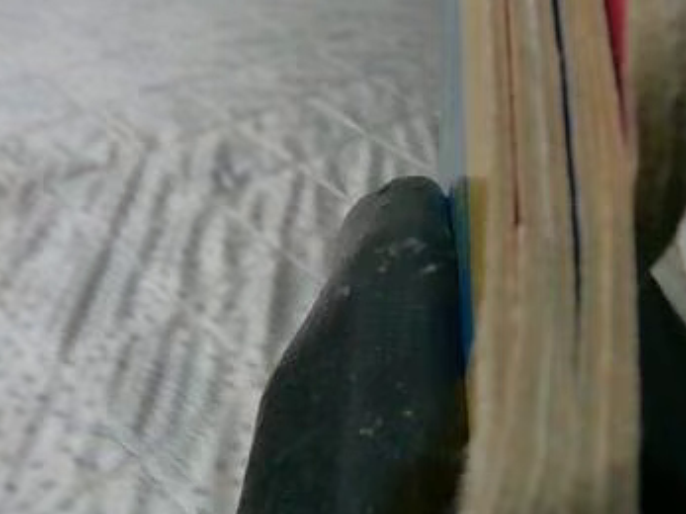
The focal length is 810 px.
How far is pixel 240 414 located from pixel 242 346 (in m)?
0.060

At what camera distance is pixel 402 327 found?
0.066m

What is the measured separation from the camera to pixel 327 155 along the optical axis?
2.566ft

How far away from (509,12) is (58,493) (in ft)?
1.615

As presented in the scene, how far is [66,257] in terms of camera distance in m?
0.653

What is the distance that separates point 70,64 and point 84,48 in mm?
39

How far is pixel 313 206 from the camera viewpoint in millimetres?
718

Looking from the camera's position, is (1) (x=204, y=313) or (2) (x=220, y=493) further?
(1) (x=204, y=313)

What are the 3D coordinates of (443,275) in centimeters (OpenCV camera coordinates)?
(0.9, 0.2, 7.1)

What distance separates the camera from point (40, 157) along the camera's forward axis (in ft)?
2.471

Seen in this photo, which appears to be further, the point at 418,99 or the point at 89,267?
the point at 418,99

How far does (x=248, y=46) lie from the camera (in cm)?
94.4

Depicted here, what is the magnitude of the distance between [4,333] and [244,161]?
0.264 meters

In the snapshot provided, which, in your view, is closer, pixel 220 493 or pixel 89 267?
pixel 220 493

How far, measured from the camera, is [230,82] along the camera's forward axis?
0.877 metres

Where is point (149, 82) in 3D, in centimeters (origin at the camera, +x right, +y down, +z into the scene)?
(-20.6, -18.8, 86.6)

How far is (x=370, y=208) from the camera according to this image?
0.281ft

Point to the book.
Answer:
(572, 97)
